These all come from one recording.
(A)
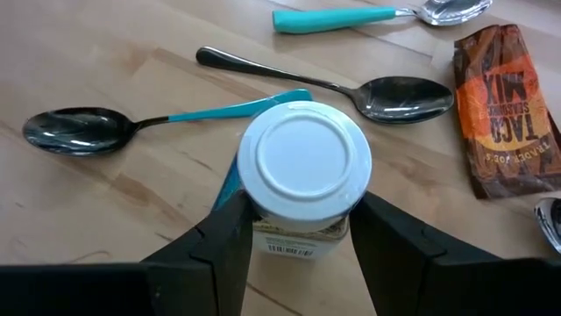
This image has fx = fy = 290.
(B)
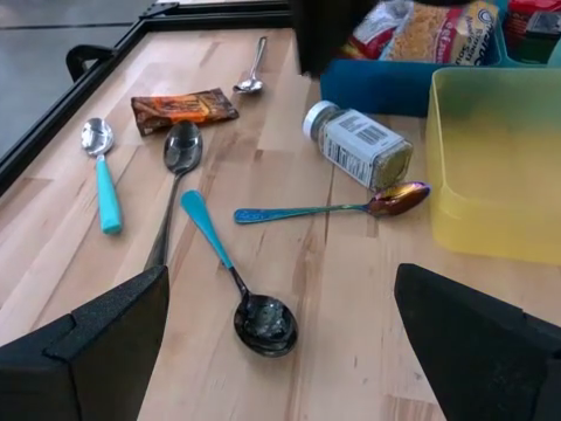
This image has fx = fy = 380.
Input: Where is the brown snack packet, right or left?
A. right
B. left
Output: B
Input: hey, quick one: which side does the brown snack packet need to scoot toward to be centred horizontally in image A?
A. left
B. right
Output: A
